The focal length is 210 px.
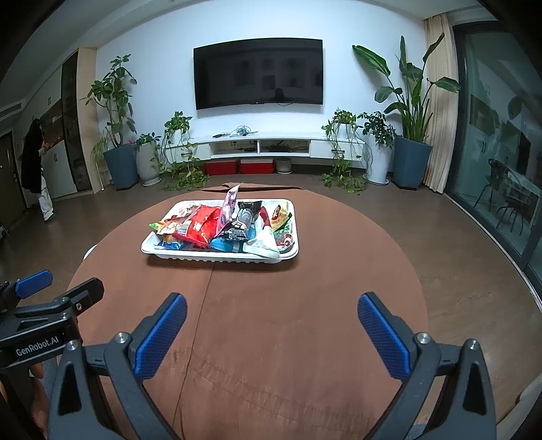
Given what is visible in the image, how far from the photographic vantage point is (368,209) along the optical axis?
60.75 inches

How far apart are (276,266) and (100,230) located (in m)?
1.903

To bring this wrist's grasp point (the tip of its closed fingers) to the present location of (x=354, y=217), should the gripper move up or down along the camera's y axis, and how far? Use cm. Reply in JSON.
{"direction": "up", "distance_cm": 7.6}

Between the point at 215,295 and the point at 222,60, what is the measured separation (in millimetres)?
2292

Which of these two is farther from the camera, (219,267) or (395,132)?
(395,132)

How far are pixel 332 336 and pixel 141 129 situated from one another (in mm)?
2730

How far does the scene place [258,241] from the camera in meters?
0.326

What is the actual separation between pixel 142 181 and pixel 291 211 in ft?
8.635

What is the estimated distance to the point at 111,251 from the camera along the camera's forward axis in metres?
0.392

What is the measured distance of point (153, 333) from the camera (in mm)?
69

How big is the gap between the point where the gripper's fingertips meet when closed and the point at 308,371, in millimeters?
145

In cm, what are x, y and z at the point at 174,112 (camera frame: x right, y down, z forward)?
(-107.0, -134.4, 182.6)

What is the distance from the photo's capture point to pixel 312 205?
0.510m

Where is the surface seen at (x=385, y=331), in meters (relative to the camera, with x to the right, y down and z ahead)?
(0.051, 0.044, 0.076)

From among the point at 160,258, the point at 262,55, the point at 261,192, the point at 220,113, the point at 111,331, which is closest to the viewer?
the point at 111,331

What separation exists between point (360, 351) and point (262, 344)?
124 millimetres

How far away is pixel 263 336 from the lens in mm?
242

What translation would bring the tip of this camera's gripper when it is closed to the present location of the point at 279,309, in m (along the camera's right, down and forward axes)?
(0.009, 0.068, 0.146)

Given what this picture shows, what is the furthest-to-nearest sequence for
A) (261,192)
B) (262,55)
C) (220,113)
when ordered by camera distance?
(220,113) → (262,55) → (261,192)

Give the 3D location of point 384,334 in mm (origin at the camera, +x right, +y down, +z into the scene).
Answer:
(51, 45, 77)

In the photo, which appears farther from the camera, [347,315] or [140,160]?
[140,160]

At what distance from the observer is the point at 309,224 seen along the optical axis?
443mm

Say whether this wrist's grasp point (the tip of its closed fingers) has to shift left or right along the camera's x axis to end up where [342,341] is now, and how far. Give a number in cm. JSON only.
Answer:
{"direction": "right", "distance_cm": 8.8}

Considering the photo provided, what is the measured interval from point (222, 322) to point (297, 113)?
2.220m

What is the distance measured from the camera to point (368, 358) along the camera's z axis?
0.658ft

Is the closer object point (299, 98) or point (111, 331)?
point (111, 331)

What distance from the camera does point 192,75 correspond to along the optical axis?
162.2 centimetres
